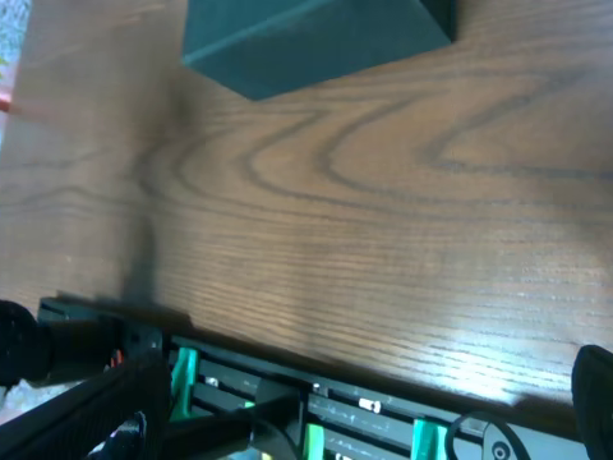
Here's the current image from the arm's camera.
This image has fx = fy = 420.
Sideways adjustment for the mounting rail at pixel x=369, y=403 in cm?

Right: 0.2 centimetres.

Is the mounting rail at pixel x=369, y=403 higher or lower than the gripper's aim point in the wrist camera, and by what distance in cm?

Down: 14.5 centimetres.

What advance is still needed to bring the fingertips level with the mounting rail at pixel x=369, y=403 in cm?

12.7 centimetres.

